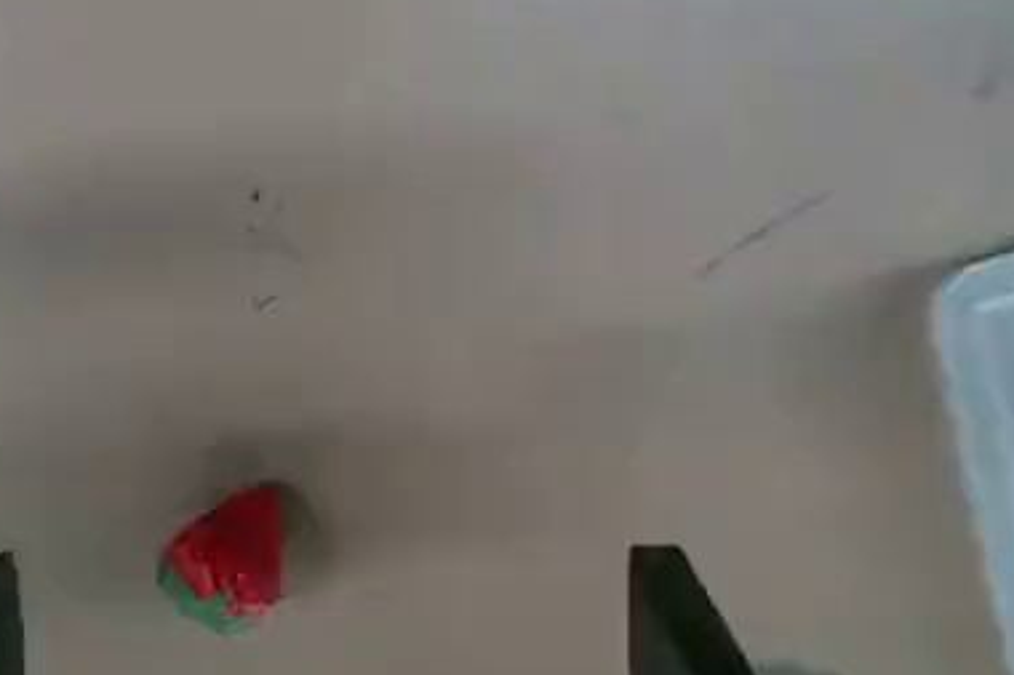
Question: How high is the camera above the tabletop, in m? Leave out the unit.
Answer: 0.270

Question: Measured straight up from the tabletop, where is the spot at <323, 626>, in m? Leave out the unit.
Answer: 0.000

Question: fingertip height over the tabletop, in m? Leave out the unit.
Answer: 0.122

